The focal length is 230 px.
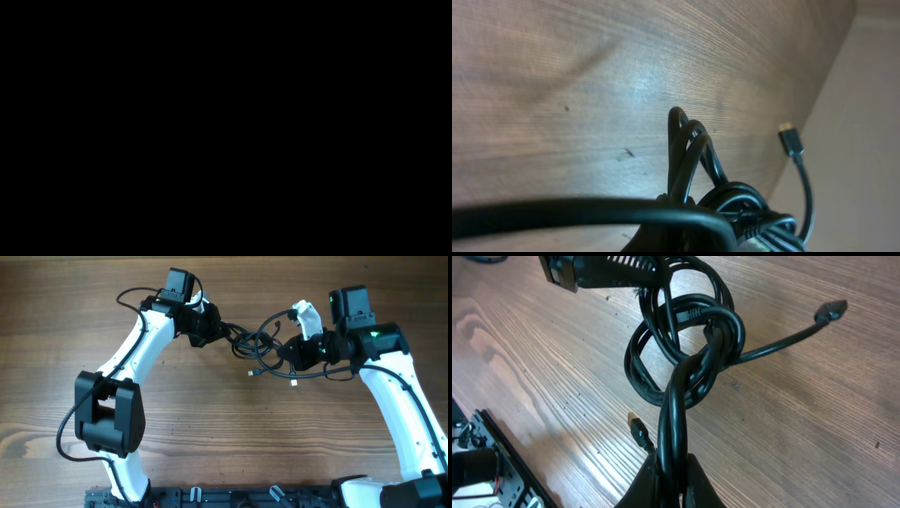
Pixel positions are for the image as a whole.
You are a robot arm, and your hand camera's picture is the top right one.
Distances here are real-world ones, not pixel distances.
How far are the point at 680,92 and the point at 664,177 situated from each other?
119 mm

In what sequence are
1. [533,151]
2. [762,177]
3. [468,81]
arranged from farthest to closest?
1. [762,177]
2. [533,151]
3. [468,81]

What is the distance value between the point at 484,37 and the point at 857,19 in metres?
0.896

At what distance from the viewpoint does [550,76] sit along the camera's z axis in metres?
0.163

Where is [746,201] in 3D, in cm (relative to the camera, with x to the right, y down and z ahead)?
(4.2, 4.5, 13.5)

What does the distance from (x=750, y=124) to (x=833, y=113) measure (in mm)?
455

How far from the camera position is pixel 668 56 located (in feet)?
0.763

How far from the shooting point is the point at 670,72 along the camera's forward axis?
24.4cm

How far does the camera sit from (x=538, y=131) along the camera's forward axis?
172mm

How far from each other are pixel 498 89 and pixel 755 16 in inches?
12.16

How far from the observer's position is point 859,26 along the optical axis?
0.679 m

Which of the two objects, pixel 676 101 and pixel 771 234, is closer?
pixel 771 234

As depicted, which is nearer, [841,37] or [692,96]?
[692,96]

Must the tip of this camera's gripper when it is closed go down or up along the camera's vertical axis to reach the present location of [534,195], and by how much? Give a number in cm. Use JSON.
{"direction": "down", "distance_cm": 2.5}

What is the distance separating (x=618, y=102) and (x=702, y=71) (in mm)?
120

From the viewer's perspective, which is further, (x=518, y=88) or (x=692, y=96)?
(x=692, y=96)

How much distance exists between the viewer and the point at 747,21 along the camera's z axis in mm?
306

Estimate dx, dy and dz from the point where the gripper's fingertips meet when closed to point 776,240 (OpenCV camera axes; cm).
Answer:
(6.0, 3.3, 3.7)

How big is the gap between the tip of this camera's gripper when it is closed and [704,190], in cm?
33.5

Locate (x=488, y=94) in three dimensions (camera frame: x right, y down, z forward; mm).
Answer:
(-119, -20, 142)

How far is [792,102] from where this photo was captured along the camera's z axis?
1.859 feet

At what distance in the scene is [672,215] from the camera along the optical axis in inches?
2.85

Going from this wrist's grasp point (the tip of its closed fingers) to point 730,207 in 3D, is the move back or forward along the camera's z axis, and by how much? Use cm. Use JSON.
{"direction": "forward", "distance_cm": 3.7}

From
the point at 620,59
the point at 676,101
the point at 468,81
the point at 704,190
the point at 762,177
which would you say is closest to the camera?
the point at 468,81

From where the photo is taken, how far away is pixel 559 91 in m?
0.171

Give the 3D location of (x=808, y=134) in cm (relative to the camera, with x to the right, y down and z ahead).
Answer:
(44.6, 2.8, 76.6)

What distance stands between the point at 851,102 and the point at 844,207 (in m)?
0.327
